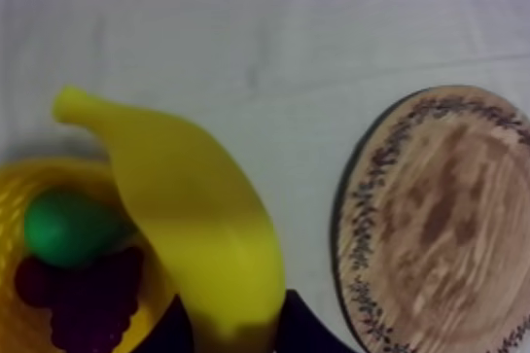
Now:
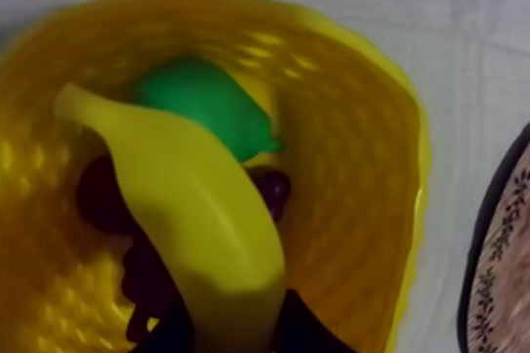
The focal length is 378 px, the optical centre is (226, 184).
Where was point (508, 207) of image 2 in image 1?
[357, 220]
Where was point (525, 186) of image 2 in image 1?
[370, 195]
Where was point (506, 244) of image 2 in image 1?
[370, 252]
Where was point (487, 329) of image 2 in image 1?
[386, 329]
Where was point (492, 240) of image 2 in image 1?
[350, 252]
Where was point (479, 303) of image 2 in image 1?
[362, 309]
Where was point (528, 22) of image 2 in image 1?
[351, 49]
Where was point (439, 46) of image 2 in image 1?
[256, 110]
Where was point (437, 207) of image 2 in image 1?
[290, 239]
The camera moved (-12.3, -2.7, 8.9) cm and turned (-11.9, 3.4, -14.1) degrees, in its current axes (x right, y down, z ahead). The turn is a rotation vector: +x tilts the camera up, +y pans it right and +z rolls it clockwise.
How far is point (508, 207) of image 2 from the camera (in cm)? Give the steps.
In image 1: (357, 220)
Lens distortion: too large to triangulate
Depth by eye ≈ 22.7 cm
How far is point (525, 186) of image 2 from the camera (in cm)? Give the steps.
In image 1: (370, 195)
Lens distortion: too large to triangulate
Depth by eye ≈ 22.4 cm
